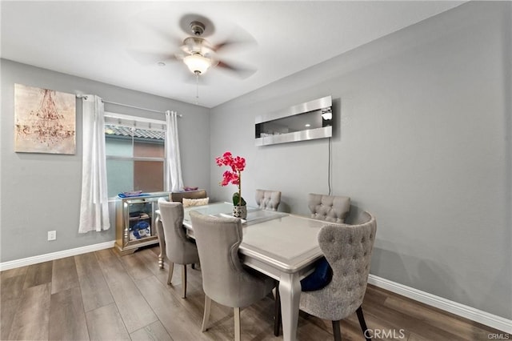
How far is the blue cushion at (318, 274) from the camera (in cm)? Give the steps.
Endpoints: (326, 259), (302, 291)
Physical size ≈ 26.3 cm
Apparent size = √((326 - 302)² + (291 - 259)²) = 40 px
Focal length ≈ 200 px
Depth = focal length · physical size / apparent size = 200 · 26.3 / 40 = 131.5 cm
